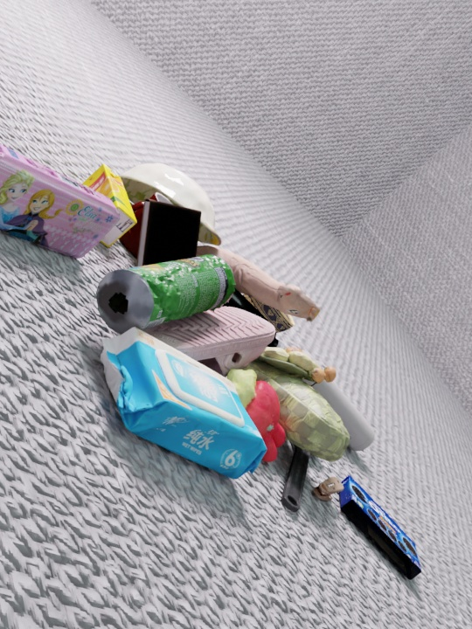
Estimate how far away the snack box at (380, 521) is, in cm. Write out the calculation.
Edge pixels: (342, 489), (421, 571)
Physical size parallel to the image plane ≈ 16.5 cm
Apparent size = √((421 − 342)² + (571 − 489)²) = 114 px
Focal length ≈ 800 px
Depth = focal length × physical size ÷ apparent size = 800 × 16.5 ÷ 114 = 115.8 cm
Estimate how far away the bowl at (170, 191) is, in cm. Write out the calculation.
Edge pixels: (120, 176), (217, 233)
Physical size parallel to the image plane ≈ 18.6 cm
Apparent size = √((217 − 120)² + (233 − 176)²) = 113 px
Depth = focal length × physical size ÷ apparent size = 800 × 18.6 ÷ 113 = 131.7 cm
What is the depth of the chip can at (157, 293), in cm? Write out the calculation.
Edge pixels: (97, 305), (234, 280)
Physical size parallel to the image plane ≈ 16.2 cm
Apparent size = √((234 − 97)² + (305 − 280)²) = 139 px
Depth = focal length × physical size ÷ apparent size = 800 × 16.2 ÷ 139 = 93.2 cm
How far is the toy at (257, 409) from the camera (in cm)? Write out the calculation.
Edge pixels: (233, 369), (272, 461)
Physical size parallel to the image plane ≈ 12.6 cm
Apparent size = √((272 − 233)² + (461 − 369)²) = 100 px
Depth = focal length × physical size ÷ apparent size = 800 × 12.6 ÷ 100 = 100.8 cm
